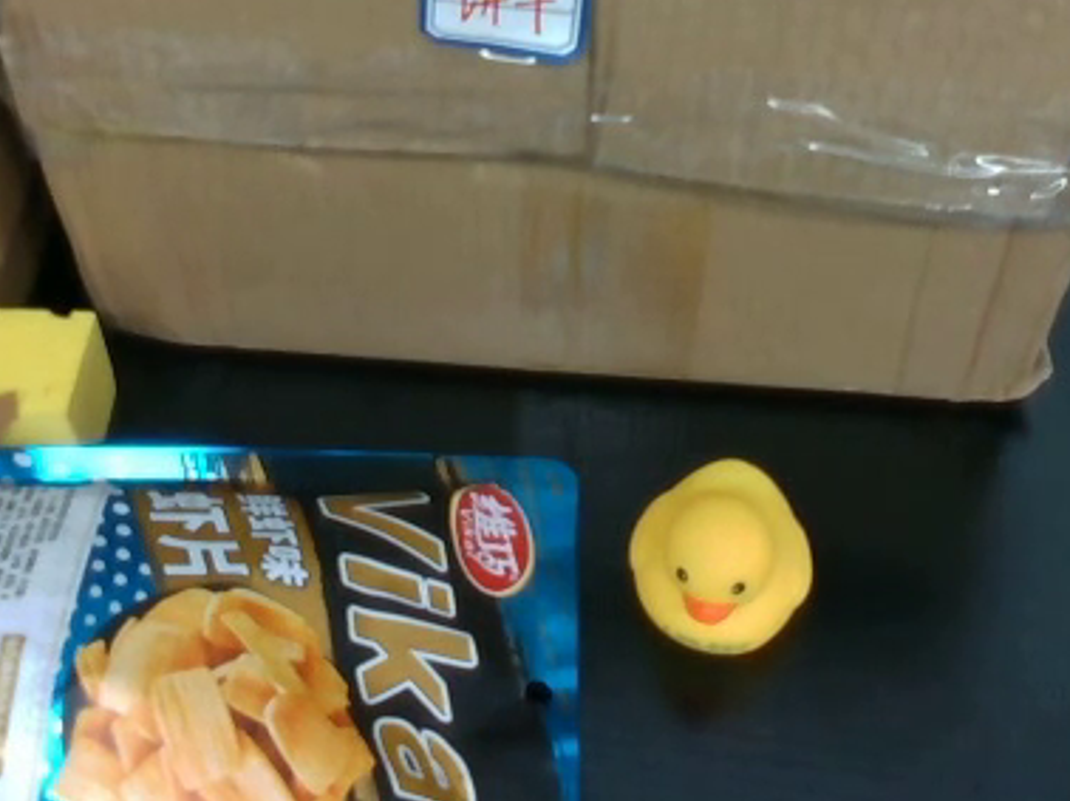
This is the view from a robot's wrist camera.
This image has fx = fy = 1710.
[INFO] true width of the yellow rubber duck: 46 mm
[INFO] distance the white label at [510, 12] to the yellow rubber duck at [720, 550]: 145 mm
